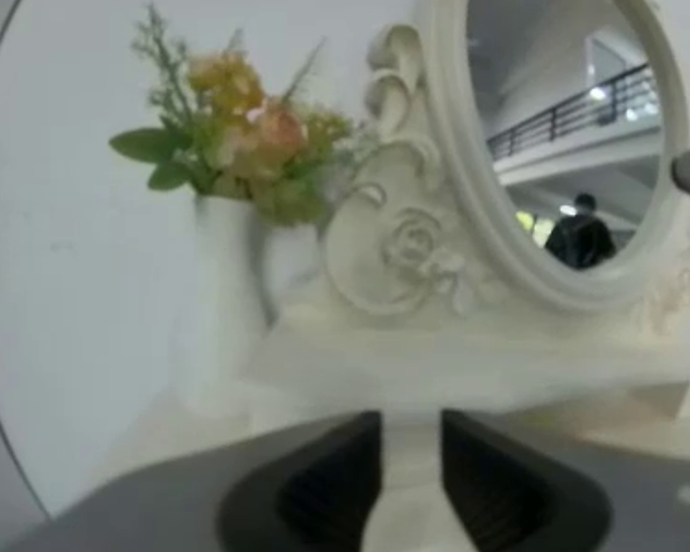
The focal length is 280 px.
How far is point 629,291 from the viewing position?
26.9 centimetres

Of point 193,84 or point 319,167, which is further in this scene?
point 319,167

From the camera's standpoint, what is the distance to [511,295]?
278 mm

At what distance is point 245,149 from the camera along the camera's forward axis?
185mm

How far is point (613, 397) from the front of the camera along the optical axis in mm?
290

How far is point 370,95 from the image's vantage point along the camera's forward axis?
9.98 inches

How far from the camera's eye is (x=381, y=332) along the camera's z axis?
28.4 centimetres

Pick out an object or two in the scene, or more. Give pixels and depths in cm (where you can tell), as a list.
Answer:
- flowers [237,141]: 18.2 cm
- mirror [565,113]

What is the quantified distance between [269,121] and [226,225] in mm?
91

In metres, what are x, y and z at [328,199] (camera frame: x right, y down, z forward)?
(-0.017, -0.071, 0.257)

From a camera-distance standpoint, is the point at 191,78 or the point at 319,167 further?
the point at 319,167

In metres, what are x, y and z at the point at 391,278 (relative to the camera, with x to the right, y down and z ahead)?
(0.045, 0.003, 0.273)

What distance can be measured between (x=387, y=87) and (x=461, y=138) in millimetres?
88

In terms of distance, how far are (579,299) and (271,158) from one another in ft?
1.200

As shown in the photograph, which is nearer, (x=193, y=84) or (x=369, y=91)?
(x=193, y=84)

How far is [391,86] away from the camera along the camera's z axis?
0.786 feet

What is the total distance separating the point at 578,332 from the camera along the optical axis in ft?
0.944

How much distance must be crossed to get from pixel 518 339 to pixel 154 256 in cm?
40.9
